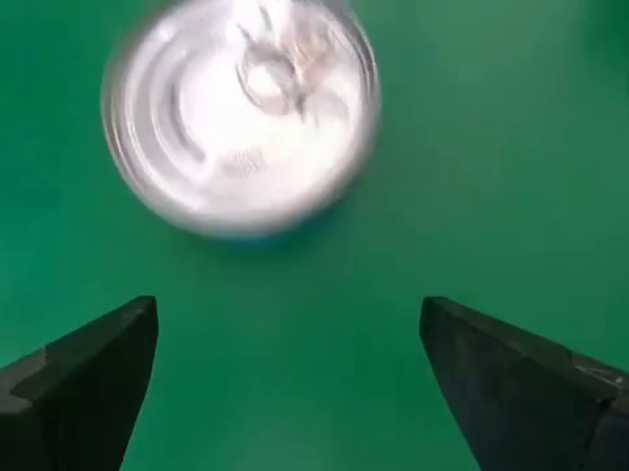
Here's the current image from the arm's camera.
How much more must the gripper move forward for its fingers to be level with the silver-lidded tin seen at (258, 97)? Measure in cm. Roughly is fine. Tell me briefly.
Around 3 cm to go.

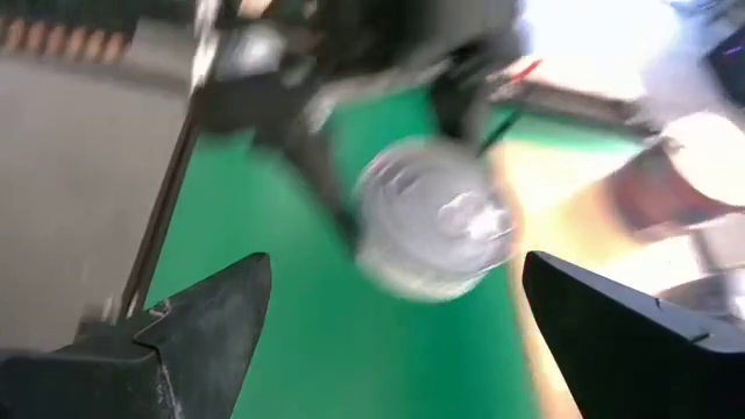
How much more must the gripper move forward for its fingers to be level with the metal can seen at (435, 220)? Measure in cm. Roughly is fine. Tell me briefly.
Around 8 cm to go.

